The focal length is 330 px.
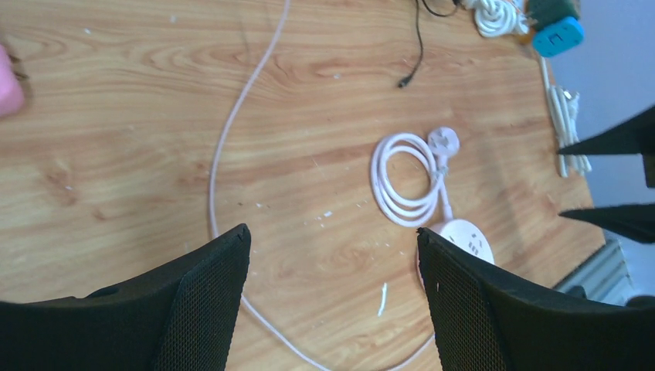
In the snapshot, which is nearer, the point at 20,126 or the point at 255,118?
the point at 20,126

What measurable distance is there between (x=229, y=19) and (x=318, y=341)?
12.08 inches

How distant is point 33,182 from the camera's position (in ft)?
0.71

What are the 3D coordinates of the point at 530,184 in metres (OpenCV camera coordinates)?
(0.316, -0.007, 0.531)

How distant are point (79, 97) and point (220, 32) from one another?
0.13 meters

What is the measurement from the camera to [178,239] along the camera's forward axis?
255 mm

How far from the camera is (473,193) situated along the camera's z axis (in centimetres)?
45.2

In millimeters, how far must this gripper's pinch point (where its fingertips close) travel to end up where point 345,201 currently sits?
193

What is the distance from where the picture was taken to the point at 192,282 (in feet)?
0.29

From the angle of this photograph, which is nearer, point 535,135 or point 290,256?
point 290,256

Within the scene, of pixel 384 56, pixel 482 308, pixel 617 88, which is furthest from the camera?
pixel 617 88

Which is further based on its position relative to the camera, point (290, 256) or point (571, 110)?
point (571, 110)

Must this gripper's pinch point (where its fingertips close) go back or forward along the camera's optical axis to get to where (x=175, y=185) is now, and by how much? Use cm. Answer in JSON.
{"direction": "forward", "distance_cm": 11.2}

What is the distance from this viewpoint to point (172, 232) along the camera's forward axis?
0.25 m

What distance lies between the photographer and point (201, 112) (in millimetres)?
281

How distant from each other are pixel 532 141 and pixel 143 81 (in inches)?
22.47

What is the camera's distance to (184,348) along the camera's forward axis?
85 mm

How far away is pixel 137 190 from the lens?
0.25m

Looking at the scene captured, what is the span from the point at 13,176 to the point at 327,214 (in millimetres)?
234

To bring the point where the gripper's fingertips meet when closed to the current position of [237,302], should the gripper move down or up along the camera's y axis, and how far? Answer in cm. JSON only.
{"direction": "down", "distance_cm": 2.6}

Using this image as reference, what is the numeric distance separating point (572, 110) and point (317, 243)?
561 mm

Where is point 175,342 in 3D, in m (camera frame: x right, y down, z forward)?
(-0.038, 0.037, 0.080)

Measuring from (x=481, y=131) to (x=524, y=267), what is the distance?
209 mm

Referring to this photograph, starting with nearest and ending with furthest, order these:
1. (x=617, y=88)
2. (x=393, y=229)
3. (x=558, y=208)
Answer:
(x=393, y=229) → (x=558, y=208) → (x=617, y=88)

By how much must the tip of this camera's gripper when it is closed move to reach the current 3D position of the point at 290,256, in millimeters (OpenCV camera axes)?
(-38, 42, 151)

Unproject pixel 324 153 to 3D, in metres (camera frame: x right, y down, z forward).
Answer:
(-0.009, -0.036, 0.338)

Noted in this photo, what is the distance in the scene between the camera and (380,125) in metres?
0.39
